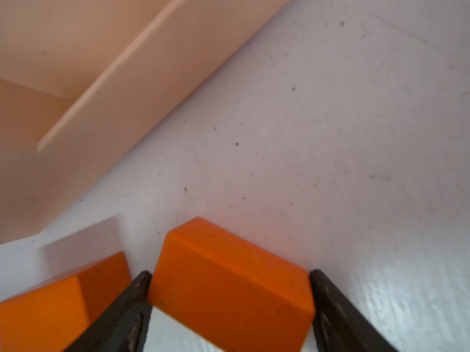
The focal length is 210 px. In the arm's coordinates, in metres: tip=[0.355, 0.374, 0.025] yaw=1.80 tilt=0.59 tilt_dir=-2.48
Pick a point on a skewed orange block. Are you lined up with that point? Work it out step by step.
Skewed orange block: at (238, 294)
Going straight down, the gripper lands at: (234, 282)
Gap right in the picture ~ 0.005 m
Gap up in the picture ~ 0.004 m
Picture right, in the arm's axes = (cos(yaw), sin(yaw)) = (cos(1.80), sin(1.80)) = (-0.227, 0.974)
Picture up, in the arm's axes = (-sin(yaw), cos(yaw)) = (-0.974, -0.227)
Move = gap right * picture right + gap up * picture up = 0.005 * (-0.227, 0.974) + 0.004 * (-0.974, -0.227) = (-0.005, 0.004) m
New position = tip + move = (0.355, 0.374) + (-0.005, 0.004) = (0.350, 0.378) m
Distance to move = sqrt((-0.005)**2 + 0.004**2) = 0.006 m
Lined up (within 0.02 m)? 0.006 < 0.02, so yes
